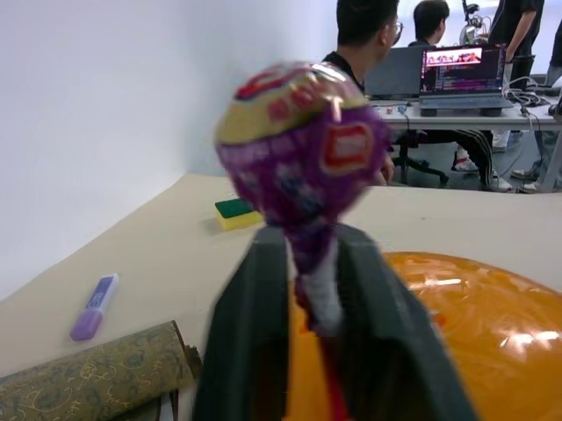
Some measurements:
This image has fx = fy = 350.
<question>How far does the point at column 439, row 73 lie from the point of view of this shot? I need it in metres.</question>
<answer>It's roughly 1.267 m from the lens.</answer>
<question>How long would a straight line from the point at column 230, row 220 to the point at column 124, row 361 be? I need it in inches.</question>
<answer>Best guess: 13.2 in.</answer>
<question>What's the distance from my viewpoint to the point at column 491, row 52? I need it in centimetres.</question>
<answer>About 120.3 cm.</answer>
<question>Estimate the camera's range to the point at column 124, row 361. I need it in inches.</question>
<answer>Looks like 12.0 in.</answer>
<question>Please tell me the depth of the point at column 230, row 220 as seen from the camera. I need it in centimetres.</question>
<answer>Close to 61.5 cm.</answer>
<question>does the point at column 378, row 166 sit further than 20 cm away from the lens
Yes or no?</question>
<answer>no</answer>
